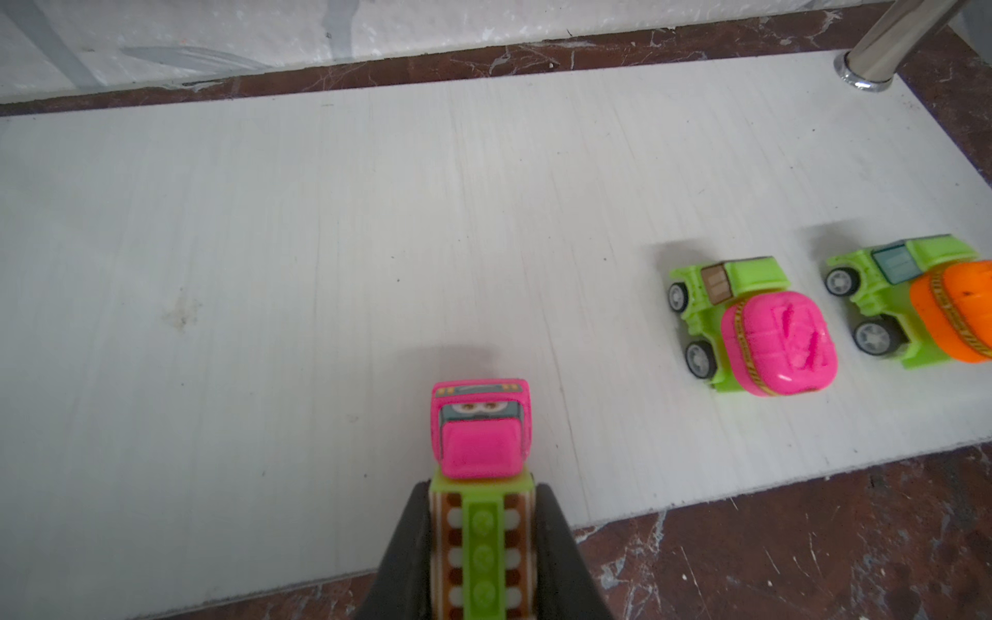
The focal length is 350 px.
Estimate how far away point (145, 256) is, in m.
0.141
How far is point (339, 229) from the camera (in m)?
0.148
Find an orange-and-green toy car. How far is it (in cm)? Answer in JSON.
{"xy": [900, 300], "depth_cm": 12.5}
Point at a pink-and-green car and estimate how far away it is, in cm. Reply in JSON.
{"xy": [759, 347], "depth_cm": 10.3}
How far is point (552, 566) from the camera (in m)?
0.067
